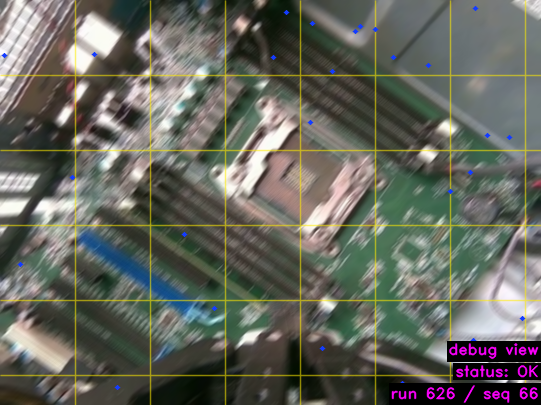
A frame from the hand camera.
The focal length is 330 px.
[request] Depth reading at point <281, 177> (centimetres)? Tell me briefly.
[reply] That's 22.3 centimetres.
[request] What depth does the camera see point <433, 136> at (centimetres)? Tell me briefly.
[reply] Looks like 20.4 centimetres.
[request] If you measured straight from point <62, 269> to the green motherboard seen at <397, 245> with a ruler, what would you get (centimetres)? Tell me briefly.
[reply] That's roughly 23.5 centimetres.
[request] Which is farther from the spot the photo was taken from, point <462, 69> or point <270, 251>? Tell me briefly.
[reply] Point <270, 251> is the farther one.
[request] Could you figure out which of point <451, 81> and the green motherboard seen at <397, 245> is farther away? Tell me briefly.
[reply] The more distant is the green motherboard seen at <397, 245>.
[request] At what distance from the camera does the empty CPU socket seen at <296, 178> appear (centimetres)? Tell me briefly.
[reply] 22.4 centimetres or so.
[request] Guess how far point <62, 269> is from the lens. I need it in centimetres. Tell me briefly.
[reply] That's 23.4 centimetres.
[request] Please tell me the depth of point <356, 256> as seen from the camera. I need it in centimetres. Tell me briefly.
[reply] It's about 22.8 centimetres away.
